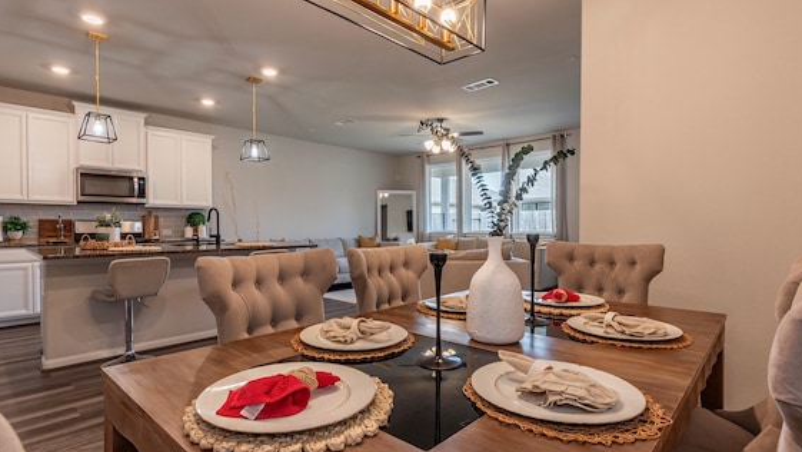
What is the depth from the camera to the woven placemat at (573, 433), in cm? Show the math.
Edge pixels: (466, 397), (671, 420)
Physical size across the line of sight ~ 35.6 cm
Apparent size = sqrt((671 - 466)**2 + (420 - 397)**2) = 206 px
Focal length ~ 410 px
Depth = focal length * physical size / apparent size = 410 * 35.6 / 206 = 70.9 cm
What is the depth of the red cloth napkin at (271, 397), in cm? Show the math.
Edge pixels: (217, 409), (336, 385)
Physical size across the line of sight ~ 21.4 cm
Apparent size = sqrt((336 - 217)**2 + (409 - 385)**2) = 121 px
Depth = focal length * physical size / apparent size = 410 * 21.4 / 121 = 72.5 cm
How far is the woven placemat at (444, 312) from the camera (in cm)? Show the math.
Edge pixels: (416, 305), (465, 319)
Physical size across the line of sight ~ 19.2 cm
Apparent size = sqrt((465 - 416)**2 + (319 - 305)**2) = 51 px
Depth = focal length * physical size / apparent size = 410 * 19.2 / 51 = 154.4 cm
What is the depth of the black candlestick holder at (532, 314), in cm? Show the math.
Edge pixels: (535, 233), (536, 327)
Physical size across the line of sight ~ 32.6 cm
Apparent size = sqrt((536 - 535)**2 + (327 - 233)**2) = 94 px
Depth = focal length * physical size / apparent size = 410 * 32.6 / 94 = 142.2 cm
